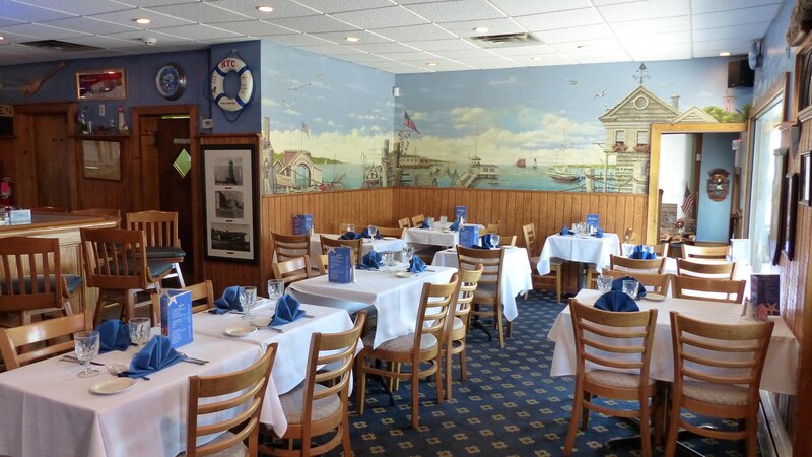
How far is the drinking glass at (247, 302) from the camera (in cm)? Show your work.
Edge pixels: (248, 286), (248, 319)
Actual size ≈ 18.1 cm
Apparent size = 319 - 286 = 33 px
Focal length ≈ 620 px
Depth = focal length × actual size / apparent size = 620 × 18.1 / 33 = 340.1 cm
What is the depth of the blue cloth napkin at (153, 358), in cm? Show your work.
Edge pixels: (124, 375), (178, 351)
Actual size ≈ 23.5 cm
Apparent size = √((178 - 124)² + (375 - 351)²) = 59 px
Depth = focal length × actual size / apparent size = 620 × 23.5 / 59 = 246.9 cm
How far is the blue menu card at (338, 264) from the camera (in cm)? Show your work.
Edge pixels: (340, 246), (340, 283)
Actual size ≈ 25.9 cm
Apparent size = 283 - 246 = 37 px
Depth = focal length × actual size / apparent size = 620 × 25.9 / 37 = 434.0 cm
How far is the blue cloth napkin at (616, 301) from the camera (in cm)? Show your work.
Edge pixels: (593, 304), (637, 304)
Actual size ≈ 25.2 cm
Apparent size = 637 - 593 = 44 px
Depth = focal length × actual size / apparent size = 620 × 25.2 / 44 = 355.1 cm
